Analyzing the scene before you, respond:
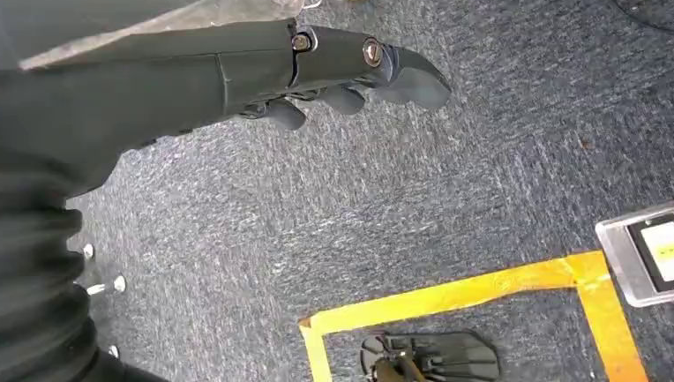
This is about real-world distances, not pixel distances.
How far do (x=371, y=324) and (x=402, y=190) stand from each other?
25.8 centimetres

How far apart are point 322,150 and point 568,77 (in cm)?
44.2

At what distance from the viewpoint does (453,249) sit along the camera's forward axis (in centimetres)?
64.8

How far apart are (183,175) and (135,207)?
0.790 feet

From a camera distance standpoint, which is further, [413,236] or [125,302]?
[125,302]

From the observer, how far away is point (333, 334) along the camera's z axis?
0.760 meters

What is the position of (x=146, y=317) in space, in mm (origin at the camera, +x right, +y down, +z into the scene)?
(-550, 364, 1089)

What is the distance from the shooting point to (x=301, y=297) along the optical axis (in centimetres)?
80.3

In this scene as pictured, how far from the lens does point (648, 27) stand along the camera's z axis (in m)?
0.522

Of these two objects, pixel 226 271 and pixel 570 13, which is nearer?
pixel 570 13

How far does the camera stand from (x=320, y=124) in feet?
2.610

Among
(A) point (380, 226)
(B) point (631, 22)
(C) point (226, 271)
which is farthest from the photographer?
(C) point (226, 271)

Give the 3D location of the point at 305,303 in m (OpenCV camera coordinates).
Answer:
(-0.065, 0.234, 0.798)

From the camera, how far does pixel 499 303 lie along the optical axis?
0.604 m

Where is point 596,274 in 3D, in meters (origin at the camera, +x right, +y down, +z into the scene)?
(0.368, 0.119, 0.541)

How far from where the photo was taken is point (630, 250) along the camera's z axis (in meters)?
0.518

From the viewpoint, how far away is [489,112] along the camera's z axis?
62.4 cm

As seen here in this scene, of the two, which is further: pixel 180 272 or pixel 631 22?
pixel 180 272

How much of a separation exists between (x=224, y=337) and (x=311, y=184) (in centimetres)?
44.4

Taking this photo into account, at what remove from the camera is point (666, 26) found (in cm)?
51.3

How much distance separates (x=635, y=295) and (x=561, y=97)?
29.4 cm

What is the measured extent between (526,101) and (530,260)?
0.247 metres

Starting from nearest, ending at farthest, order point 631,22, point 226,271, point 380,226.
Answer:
1. point 631,22
2. point 380,226
3. point 226,271
